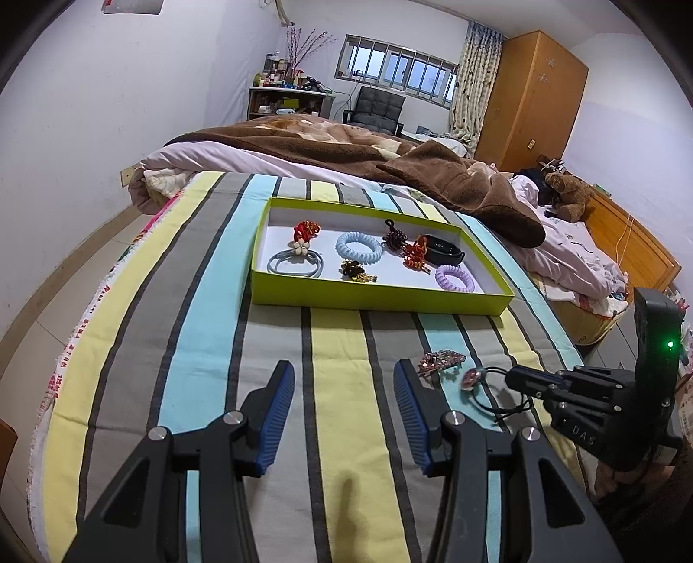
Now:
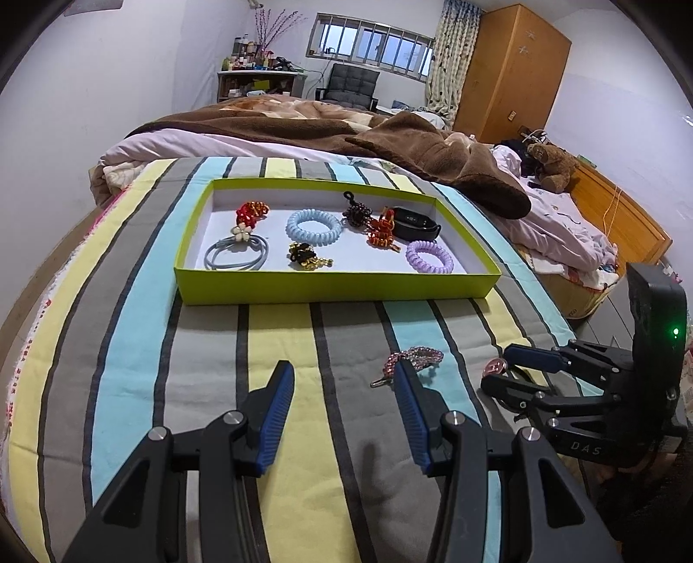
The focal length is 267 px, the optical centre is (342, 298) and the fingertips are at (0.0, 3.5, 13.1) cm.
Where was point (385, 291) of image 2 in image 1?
[420, 304]
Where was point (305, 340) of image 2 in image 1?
[358, 339]
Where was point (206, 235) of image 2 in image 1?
[265, 246]
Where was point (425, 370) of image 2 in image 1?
[451, 369]
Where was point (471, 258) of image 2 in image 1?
[489, 282]
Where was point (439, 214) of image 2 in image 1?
[463, 242]
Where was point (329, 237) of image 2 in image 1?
[373, 257]
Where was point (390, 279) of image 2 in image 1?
[423, 294]
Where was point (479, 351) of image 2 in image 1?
[494, 358]
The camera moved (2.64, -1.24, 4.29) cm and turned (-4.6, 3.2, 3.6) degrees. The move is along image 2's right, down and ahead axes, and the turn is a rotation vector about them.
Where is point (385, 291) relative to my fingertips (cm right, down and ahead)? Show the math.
Match in image 1: (420, 304)
Lens distortion: too large to triangulate
Depth by eye ≈ 20.2 cm
Right of the camera = (x - centre x) * depth / focal length = (385 - 342) * 20.2 / 267 = 3.3 cm
Down from the camera = (y - centre y) * depth / focal length = (291 - 298) * 20.2 / 267 = -0.5 cm
Offset = (right, down, depth) - fingertips = (3.3, -0.5, 20.2) - (0.0, 3.5, 13.1) = (3.3, -4.0, 7.1) cm
Would the fingertips close on that exact spot? no
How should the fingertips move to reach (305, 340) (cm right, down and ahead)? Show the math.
Match in image 1: (358, 339)
Lens distortion: small
Without the rotation = (358, 339) rotated by (4.6, -3.2, -3.6) degrees = (345, 317)
Shift in x = 345 - 305 = 40 px
Pixels from centre = 345 - 342 = 3 px
Depth = (focal length * move right - pixels from centre * move ahead) / shift = (267 * 2.64 - 3 * 4.29) / 40 = (704.88 - 12.87) / 40 = 692.01 / 40 = 17.3 cm
Right of the camera = (x - centre x) * depth / focal length = (305 - 342) * 17.3 / 267 = -2.4 cm
Down from the camera = (y - centre y) * depth / focal length = (340 - 298) * 17.3 / 267 = 2.7 cm
Offset = (right, down, depth) - fingertips = (-2.4, 2.7, 17.3) - (0.0, 3.5, 13.1) = (-2.4, -0.8, 4.2) cm
Would the fingertips close on that exact spot? no
